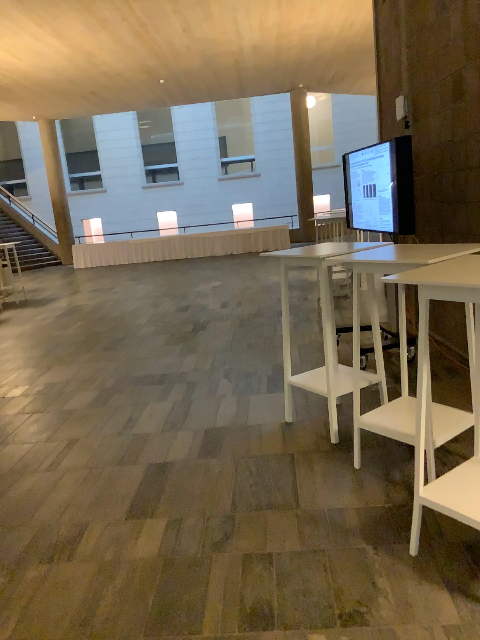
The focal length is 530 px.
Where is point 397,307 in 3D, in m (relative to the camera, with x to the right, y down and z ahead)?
(0.88, -0.03, 2.96)

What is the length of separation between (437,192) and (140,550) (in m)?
3.75

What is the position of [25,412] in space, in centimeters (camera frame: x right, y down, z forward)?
(-175, 82, 436)

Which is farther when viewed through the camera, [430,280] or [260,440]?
[260,440]

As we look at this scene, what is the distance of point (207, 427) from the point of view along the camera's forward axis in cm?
373

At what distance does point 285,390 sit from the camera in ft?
11.6

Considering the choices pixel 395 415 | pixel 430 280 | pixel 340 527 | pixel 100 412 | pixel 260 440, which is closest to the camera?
pixel 430 280

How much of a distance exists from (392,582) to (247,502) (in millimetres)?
868

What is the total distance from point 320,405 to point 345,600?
1.85 meters

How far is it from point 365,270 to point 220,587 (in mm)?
1622

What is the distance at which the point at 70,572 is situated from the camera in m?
2.32

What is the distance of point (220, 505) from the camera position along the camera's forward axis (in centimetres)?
273

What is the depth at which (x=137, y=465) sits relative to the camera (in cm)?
326

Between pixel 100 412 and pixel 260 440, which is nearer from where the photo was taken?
pixel 260 440

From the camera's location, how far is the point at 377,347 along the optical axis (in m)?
2.91

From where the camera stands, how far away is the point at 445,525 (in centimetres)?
236

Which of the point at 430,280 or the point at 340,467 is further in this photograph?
the point at 340,467

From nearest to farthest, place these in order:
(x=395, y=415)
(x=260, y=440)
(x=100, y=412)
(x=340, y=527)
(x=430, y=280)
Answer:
(x=430, y=280)
(x=340, y=527)
(x=395, y=415)
(x=260, y=440)
(x=100, y=412)

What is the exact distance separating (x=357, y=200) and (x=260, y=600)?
3783 millimetres

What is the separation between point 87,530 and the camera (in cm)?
262

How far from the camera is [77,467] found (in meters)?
3.30

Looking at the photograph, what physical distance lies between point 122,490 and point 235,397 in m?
1.44

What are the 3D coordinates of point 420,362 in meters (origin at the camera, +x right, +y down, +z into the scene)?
(0.78, 0.21, 2.30)
